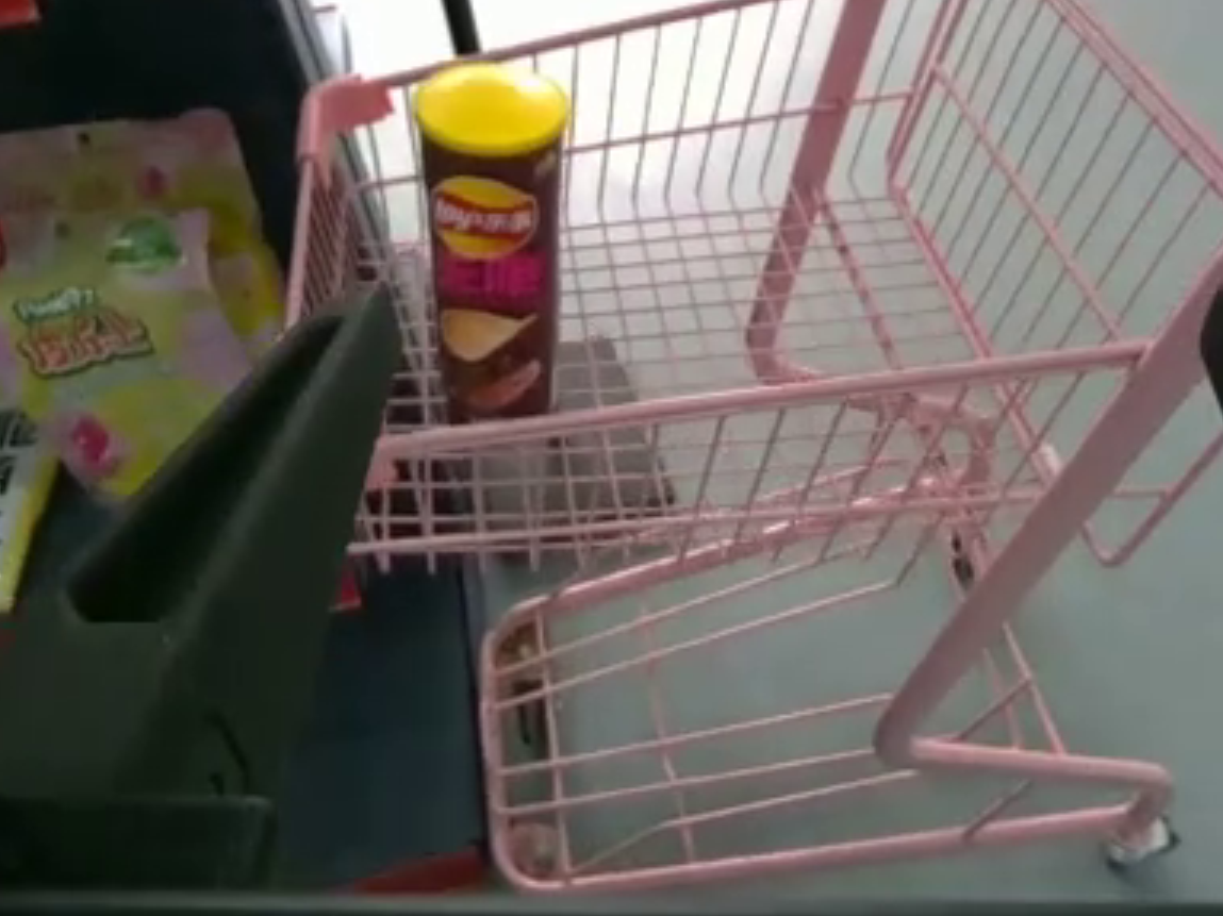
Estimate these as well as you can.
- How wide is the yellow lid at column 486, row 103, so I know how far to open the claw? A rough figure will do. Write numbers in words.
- seven centimetres
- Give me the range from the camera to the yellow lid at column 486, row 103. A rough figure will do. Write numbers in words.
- forty-seven centimetres
